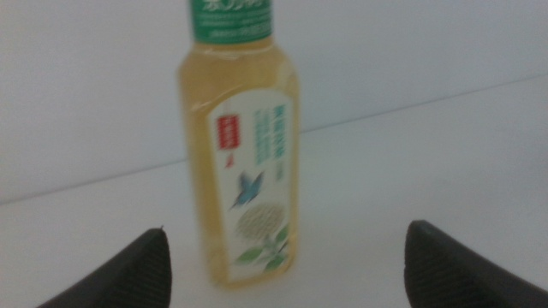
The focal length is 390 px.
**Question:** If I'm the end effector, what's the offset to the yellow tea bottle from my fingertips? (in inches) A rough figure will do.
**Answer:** 1 to the left, 2 up and 3 forward

